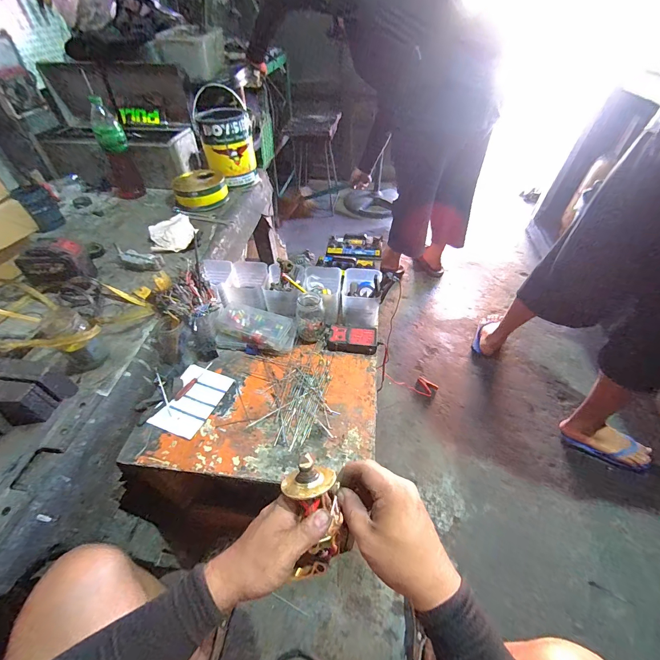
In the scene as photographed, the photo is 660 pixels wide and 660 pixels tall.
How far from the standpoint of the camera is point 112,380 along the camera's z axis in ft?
1.85

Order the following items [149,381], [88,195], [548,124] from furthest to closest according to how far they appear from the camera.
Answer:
[548,124]
[88,195]
[149,381]

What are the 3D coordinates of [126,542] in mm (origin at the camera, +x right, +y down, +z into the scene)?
(-386, 403, 591)

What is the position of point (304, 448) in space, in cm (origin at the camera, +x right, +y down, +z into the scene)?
(-4.4, 20.6, 55.2)

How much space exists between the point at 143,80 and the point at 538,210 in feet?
6.67

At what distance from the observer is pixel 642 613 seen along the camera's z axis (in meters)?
0.75

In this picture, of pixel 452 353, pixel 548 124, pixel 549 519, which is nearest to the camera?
pixel 549 519

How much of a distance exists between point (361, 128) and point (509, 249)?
1288mm

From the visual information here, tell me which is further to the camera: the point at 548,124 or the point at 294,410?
the point at 548,124

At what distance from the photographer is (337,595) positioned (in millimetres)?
774

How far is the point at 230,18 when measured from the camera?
1.74 metres

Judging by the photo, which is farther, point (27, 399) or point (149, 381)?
point (149, 381)

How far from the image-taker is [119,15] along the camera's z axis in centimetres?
107.5

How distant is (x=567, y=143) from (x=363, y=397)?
2569 mm

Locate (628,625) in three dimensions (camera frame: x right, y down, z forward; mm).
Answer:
(686, 680, 736)

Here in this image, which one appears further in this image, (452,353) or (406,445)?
(452,353)

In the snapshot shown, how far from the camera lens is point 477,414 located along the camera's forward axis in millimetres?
1116

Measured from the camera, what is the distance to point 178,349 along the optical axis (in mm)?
645

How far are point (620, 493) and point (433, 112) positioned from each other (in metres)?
1.45

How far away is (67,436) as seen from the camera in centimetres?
48.0

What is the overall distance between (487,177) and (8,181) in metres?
2.60

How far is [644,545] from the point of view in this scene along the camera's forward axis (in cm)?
86.0

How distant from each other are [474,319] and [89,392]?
1.41 meters
